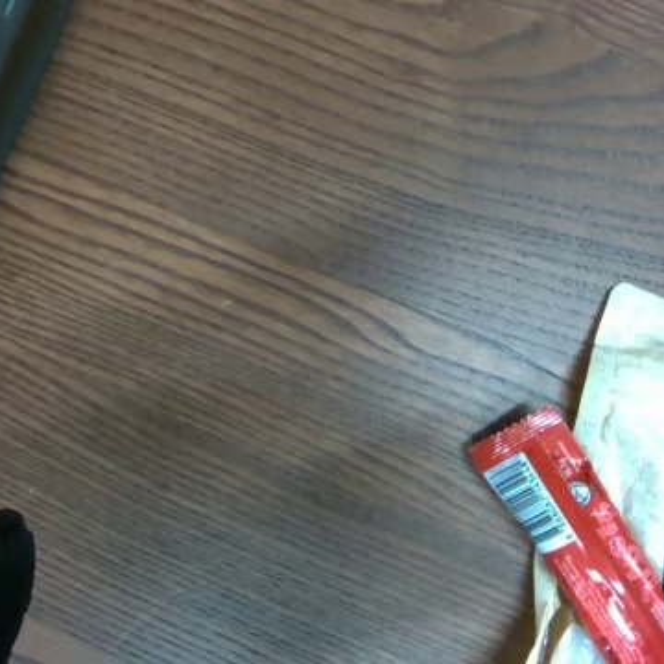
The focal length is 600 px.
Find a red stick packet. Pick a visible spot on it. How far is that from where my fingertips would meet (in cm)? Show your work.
Where the fingertips would meet: at (335, 546), depth: about 9.5 cm
Red stick packet: at (530, 460), depth: about 20.6 cm
Forward = object depth - fingertip depth = 20.6 - 9.5 = 11.1 cm
Right of the fingertips: about 6.6 cm
Down from the fingertips: about 1.0 cm
Straight-line distance = sqrt(forward^2 + right^2 + down^2) = sqrt(11.1^2 + 6.6^2 + 1.0^2) = 13.0 cm
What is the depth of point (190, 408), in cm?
22.4
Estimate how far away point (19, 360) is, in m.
0.227
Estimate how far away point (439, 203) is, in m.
0.226
